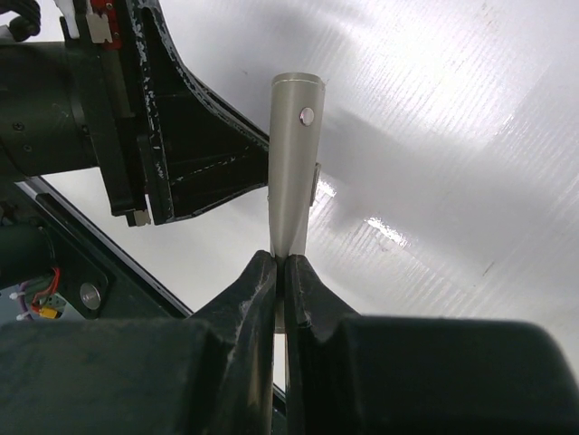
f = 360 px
Operator: What is the Euclidean distance between the surface at (262, 190) and the surface at (147, 69)?
Robot: Straight line: 150 mm.
Operator: Camera distance of the surface at (275, 150)?
Robot: The depth is 137 mm.
Operator: In this picture, how far from the camera is the surface at (262, 190)?
Robot: 279 mm, roughly.
Operator: What's the camera's distance to the surface at (519, 273)?
Robot: Close to 230 mm.
Operator: closer one? the surface at (102, 292) / the surface at (327, 158)
Robot: The surface at (327, 158).
